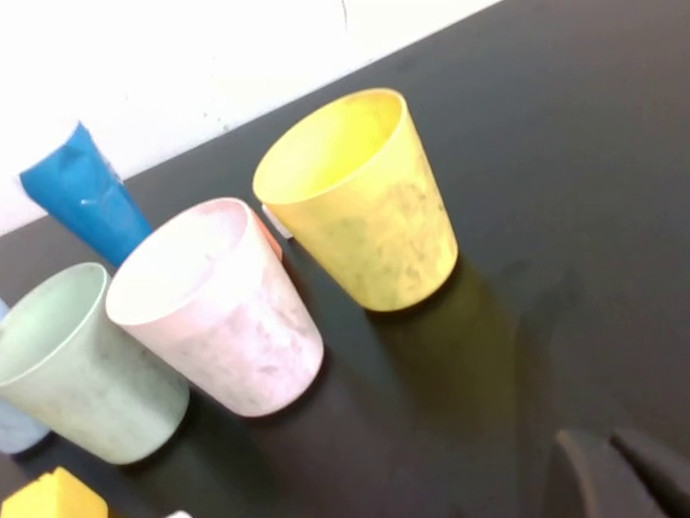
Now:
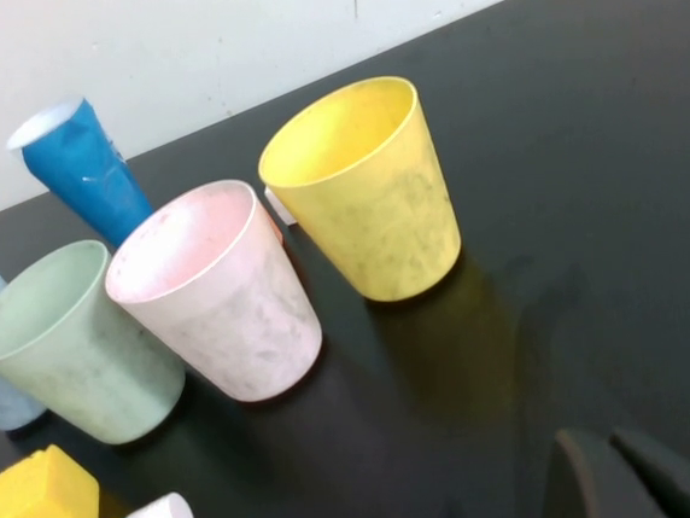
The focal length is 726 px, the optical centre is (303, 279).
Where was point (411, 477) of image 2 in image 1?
[416, 487]
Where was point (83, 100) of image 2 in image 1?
[79, 125]
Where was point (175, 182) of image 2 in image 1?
[174, 200]
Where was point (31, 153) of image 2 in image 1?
[29, 179]
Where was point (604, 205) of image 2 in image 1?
[598, 208]
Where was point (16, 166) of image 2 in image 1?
[15, 190]
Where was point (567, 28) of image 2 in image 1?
[556, 32]
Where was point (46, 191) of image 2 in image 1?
[45, 214]
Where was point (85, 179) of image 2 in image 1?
[83, 201]
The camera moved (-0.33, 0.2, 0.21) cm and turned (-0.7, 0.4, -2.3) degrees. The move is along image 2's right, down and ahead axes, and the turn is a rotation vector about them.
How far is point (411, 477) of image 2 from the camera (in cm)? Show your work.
In image 1: (416, 487)
Lens distortion: small
Without the rotation = (416, 487) rotated by (0.7, -0.4, 2.3) degrees = (402, 481)
Disparity in x = 402 - 411 = -9 px, too small to triangulate
Estimated depth ≈ 26.7 cm
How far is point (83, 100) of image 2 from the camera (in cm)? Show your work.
In image 1: (79, 125)
Lens distortion: small
Without the rotation = (79, 125) rotated by (0.7, -0.4, 2.3) degrees = (79, 106)
Disparity in y = 106 - 100 = 6 px, too small to triangulate
Estimated depth ≈ 39.4 cm
